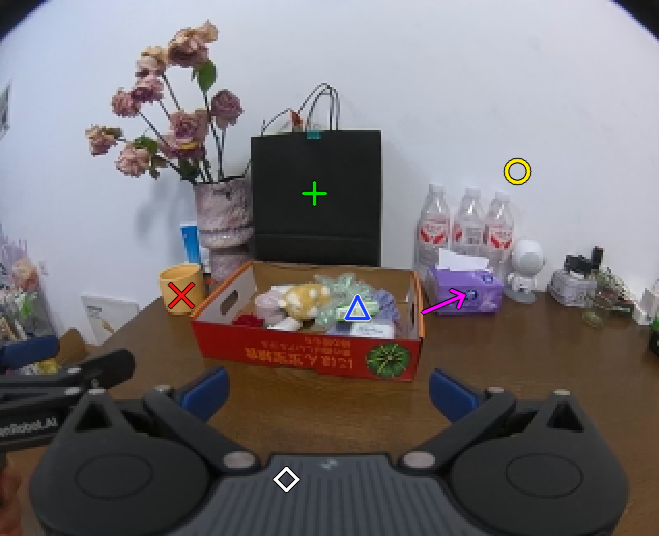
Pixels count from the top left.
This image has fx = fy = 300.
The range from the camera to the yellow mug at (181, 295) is 559 mm.
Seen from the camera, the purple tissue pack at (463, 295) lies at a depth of 525 mm.
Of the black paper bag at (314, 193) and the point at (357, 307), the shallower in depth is the point at (357, 307).
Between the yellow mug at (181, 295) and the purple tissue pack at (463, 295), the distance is 540 mm.
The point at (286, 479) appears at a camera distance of 50 mm.
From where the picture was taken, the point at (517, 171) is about 535 mm away.
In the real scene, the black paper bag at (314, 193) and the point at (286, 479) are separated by 546 mm, point to point.
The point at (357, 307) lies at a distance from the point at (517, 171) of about 480 mm.
